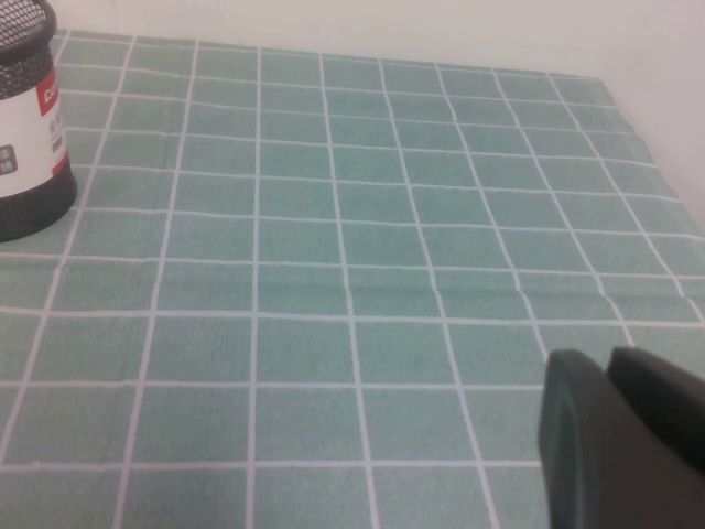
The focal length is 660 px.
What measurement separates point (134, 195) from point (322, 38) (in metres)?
0.28

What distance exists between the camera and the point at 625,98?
699 mm

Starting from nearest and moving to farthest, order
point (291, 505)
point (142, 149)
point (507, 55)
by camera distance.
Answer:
point (291, 505) → point (142, 149) → point (507, 55)

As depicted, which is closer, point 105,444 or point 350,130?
point 105,444

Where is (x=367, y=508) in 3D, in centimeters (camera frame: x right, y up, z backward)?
(1.1, -10.8, -30.3)

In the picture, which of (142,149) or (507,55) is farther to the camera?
(507,55)

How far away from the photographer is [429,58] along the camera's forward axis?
2.175 ft

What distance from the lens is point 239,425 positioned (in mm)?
323

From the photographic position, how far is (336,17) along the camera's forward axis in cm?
62.5

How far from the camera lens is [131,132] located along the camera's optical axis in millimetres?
498

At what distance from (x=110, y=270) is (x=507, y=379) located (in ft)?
0.78

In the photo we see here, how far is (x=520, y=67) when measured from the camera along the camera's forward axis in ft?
2.23

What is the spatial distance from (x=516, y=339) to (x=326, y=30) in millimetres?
378

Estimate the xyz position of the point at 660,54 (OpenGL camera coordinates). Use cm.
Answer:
(31.7, 21.7, -66.8)

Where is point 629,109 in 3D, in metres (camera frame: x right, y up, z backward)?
(0.296, 0.168, -0.691)

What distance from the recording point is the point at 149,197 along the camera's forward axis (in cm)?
44.4

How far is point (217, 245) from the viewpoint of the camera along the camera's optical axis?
418mm

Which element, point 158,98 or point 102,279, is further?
point 158,98

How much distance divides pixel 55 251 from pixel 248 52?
1.037 ft

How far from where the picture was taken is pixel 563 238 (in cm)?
48.3

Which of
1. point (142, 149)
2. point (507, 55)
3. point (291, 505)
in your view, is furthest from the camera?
point (507, 55)

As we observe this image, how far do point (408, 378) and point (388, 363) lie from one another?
0.01m

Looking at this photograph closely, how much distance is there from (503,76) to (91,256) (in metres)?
0.46
